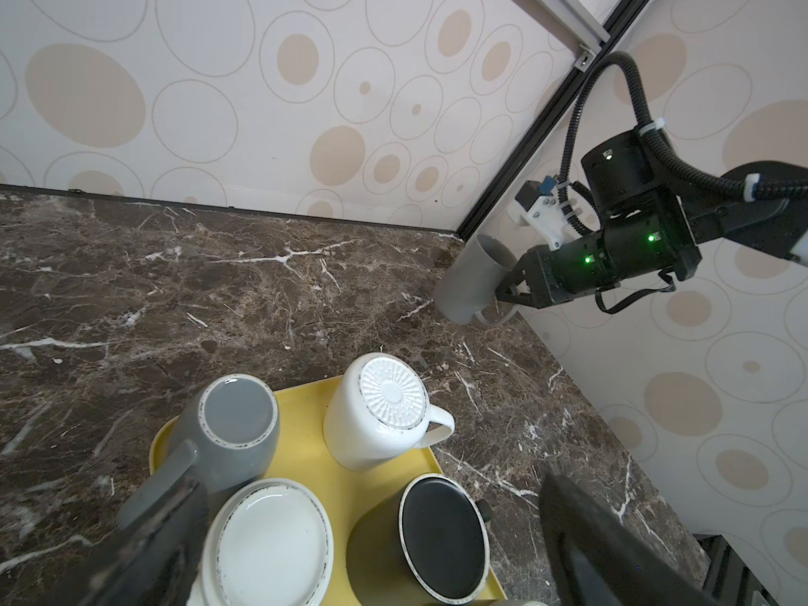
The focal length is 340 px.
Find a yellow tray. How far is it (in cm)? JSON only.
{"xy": [347, 491], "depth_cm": 33.4}
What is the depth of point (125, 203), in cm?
44.0
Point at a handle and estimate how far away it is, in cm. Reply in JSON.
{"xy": [182, 457], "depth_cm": 21.6}
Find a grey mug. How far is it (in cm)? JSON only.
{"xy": [222, 443], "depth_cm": 21.5}
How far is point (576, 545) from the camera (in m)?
0.08
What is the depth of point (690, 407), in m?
0.59
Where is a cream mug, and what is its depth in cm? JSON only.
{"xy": [381, 413], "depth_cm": 30.1}
